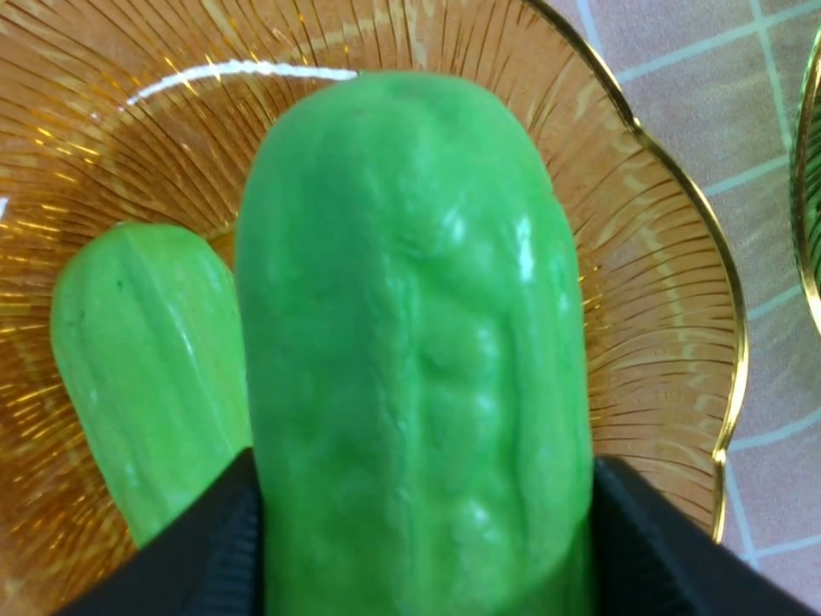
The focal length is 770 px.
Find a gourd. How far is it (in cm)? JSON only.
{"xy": [406, 272], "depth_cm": 8.8}
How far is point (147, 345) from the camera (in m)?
0.185
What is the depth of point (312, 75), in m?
0.201
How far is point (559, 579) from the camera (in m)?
0.095
